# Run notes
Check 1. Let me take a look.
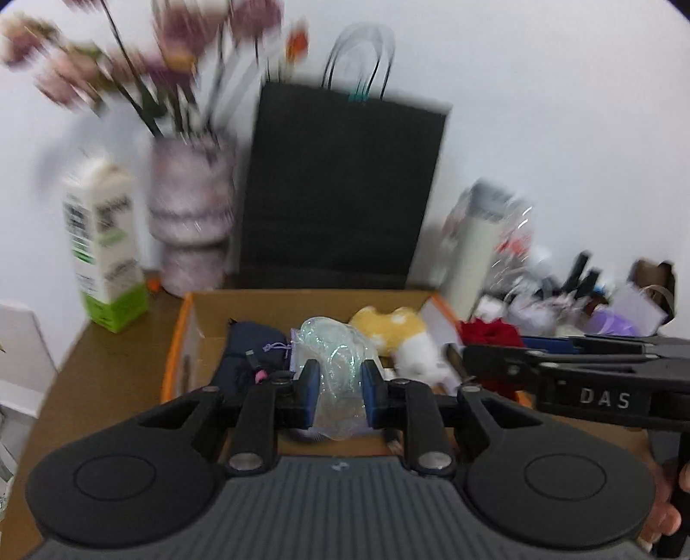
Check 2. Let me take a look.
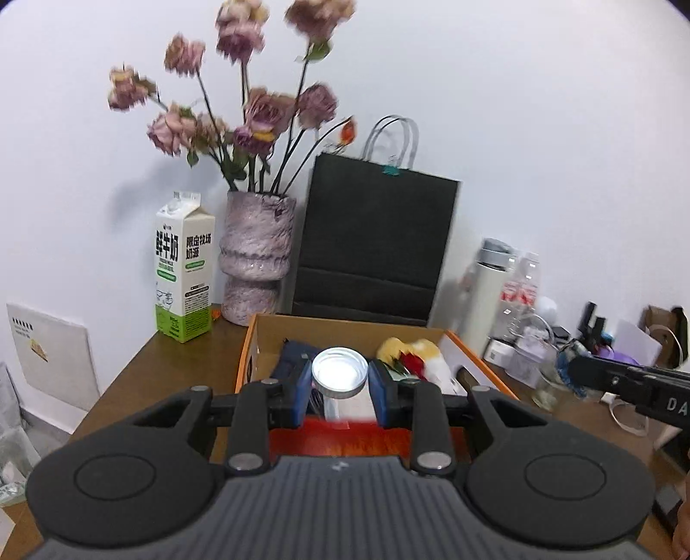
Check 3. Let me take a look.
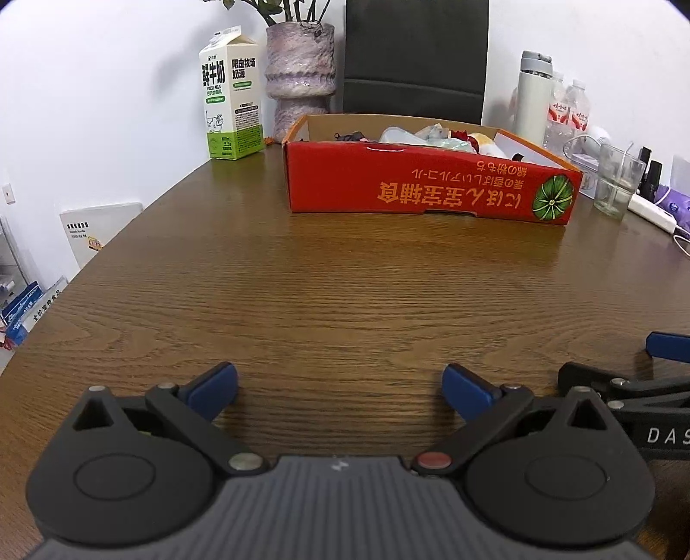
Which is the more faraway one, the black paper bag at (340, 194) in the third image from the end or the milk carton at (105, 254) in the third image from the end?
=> the black paper bag
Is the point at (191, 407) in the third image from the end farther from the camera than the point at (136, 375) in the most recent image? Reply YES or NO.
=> NO
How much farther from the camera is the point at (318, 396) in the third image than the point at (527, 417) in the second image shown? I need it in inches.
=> 2.9 inches
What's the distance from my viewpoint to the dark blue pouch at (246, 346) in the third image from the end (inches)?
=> 13.4 inches
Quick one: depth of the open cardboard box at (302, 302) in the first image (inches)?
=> 15.6 inches
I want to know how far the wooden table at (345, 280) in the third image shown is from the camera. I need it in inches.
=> 8.8 inches
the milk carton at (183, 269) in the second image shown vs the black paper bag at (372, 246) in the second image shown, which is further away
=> the black paper bag
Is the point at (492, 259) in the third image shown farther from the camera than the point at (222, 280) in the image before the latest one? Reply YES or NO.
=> NO
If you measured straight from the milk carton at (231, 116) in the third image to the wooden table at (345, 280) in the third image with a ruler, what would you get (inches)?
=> 15.1 inches
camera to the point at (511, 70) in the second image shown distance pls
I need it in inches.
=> 21.4 inches
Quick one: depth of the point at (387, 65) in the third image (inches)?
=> 18.1 inches
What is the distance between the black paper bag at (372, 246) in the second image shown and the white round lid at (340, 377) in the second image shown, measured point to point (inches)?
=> 16.6 inches
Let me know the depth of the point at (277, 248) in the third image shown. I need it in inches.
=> 10.1 inches
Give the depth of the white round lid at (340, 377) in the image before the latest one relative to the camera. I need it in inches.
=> 5.9 inches
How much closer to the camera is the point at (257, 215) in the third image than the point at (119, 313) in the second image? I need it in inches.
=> 14.3 inches
